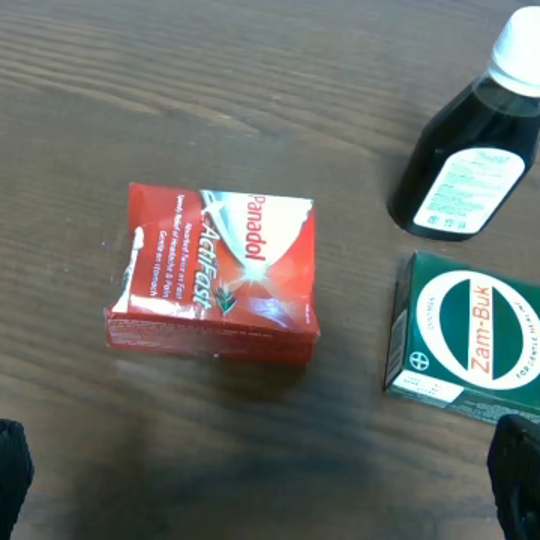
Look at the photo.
Of the two objects the red box seen at <216, 299> and the dark bottle, the farther one from the fingertips is the dark bottle.
the way the green Zam-Buk box seen at <470, 347> has to move sideways to be horizontally centred in the shot: left.
Sliding the dark bottle over to the green Zam-Buk box seen at <470, 347> would move it in the image in this vertical direction: down.
